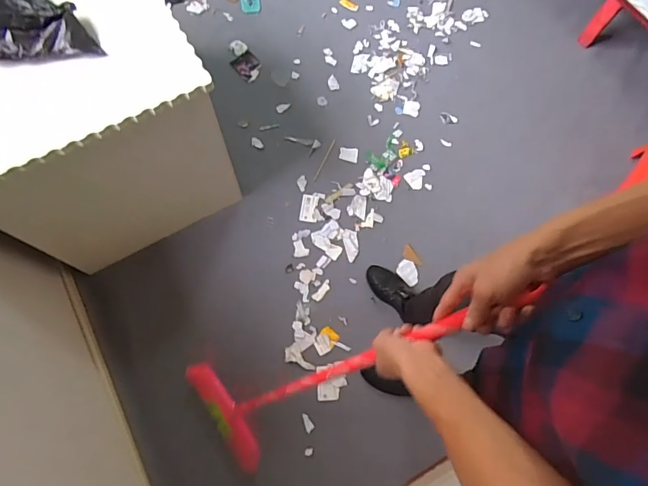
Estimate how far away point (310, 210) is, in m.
1.476
